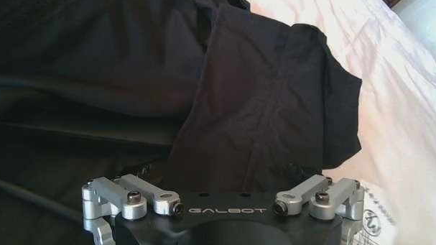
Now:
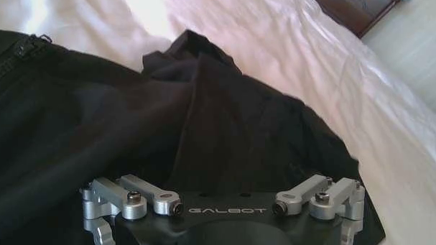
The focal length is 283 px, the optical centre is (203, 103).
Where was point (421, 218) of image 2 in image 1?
[411, 157]
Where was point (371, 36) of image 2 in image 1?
[405, 4]
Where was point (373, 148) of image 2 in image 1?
[376, 98]
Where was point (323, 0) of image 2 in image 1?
out of view
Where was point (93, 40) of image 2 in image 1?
out of view
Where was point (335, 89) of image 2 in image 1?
[348, 44]
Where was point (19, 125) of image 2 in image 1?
[87, 19]
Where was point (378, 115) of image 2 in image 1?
[389, 73]
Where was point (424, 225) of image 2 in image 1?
[411, 162]
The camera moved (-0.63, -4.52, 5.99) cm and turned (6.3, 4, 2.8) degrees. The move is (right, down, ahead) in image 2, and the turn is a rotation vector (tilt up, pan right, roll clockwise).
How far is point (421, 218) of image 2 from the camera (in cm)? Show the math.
In image 1: (411, 157)
Lens distortion: small
Without the rotation = (411, 157) rotated by (-6.3, -4, -2.8) degrees = (390, 177)
Disparity in y = 177 − 218 = -41 px
Pixels from centre = 177 − 103 = 74 px
Depth = (focal length × move down − pixels from centre × move ahead) / disparity = (283 × (-4.52) − 74 × 5.99) / (-41) = (-1279.16 − 443.26) / (-41) = -1722.42 / (-41) = 42.0 cm
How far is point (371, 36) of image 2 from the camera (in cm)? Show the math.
In image 1: (405, 4)
Lens distortion: small
Without the rotation = (405, 4) rotated by (-6.3, -4, -2.8) degrees = (367, 33)
Disparity in x = 367 − 371 = -4 px, too small to triangulate
Depth ≈ 282.3 cm
